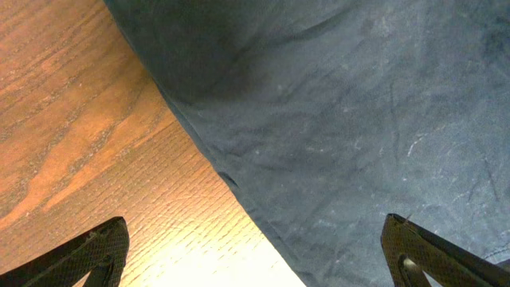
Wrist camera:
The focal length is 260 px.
In the gripper's frame, the grey garment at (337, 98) sits relative to its pointing line, up or down, at 0.016 m up.
Centering the tool tip on the grey garment calls for a sideways translation of 0.068 m to the right.
The fingertips would come level with the grey garment after a forward move of 0.135 m.
